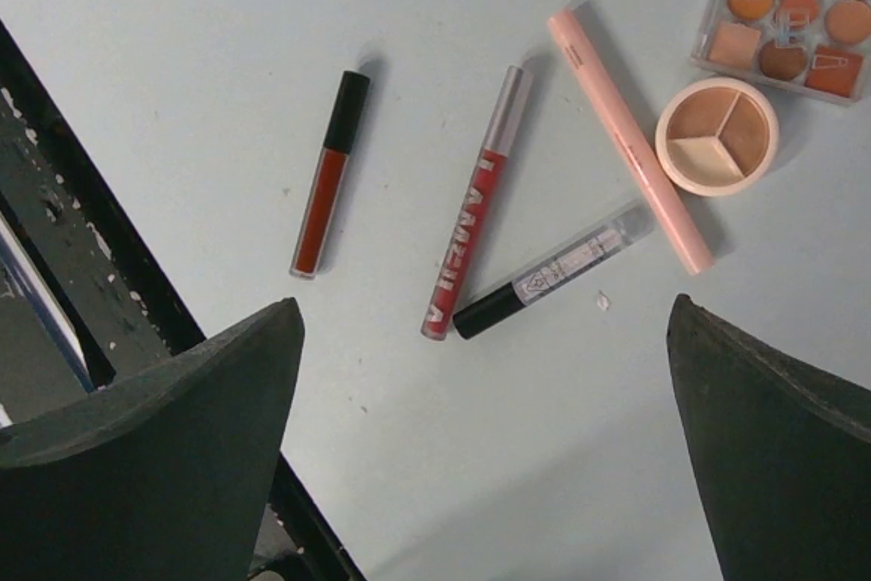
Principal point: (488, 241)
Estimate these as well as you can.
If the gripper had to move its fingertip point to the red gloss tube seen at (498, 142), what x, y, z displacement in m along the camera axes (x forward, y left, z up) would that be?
(0.147, -0.006, 0.062)
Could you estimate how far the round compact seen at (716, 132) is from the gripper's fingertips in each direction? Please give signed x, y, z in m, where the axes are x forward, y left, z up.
(0.123, -0.097, 0.063)
